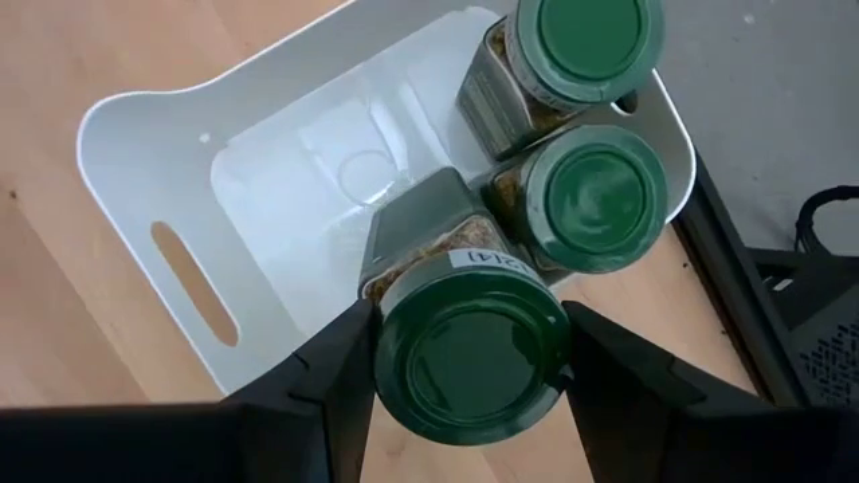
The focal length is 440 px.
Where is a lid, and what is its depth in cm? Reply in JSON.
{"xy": [595, 189], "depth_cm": 13.0}
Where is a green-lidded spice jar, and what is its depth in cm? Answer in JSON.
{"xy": [568, 54], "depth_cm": 12.7}
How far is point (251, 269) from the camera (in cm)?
23.0
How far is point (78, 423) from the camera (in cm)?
3.5
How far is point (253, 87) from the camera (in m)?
0.19
